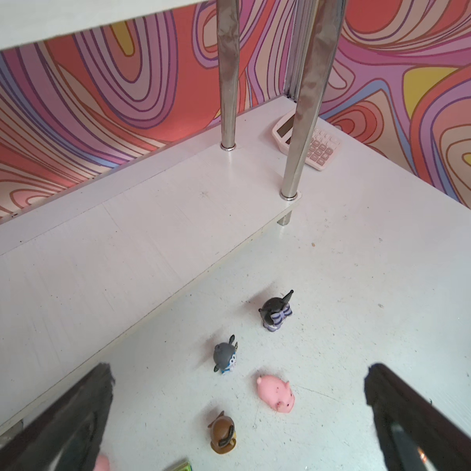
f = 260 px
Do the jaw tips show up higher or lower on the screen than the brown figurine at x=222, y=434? Higher
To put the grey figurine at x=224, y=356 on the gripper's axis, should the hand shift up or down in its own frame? Down
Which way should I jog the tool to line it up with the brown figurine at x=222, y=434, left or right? Left
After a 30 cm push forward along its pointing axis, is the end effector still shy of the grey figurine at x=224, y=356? Nope
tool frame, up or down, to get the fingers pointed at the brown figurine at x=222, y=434 Down
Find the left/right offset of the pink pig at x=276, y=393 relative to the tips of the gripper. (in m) 0.045 m to the right
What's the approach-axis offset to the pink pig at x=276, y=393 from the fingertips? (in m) 0.134 m
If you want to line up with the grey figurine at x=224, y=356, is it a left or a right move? Left
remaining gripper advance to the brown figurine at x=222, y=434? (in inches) 3.6 in
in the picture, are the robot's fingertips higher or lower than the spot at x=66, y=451 Higher
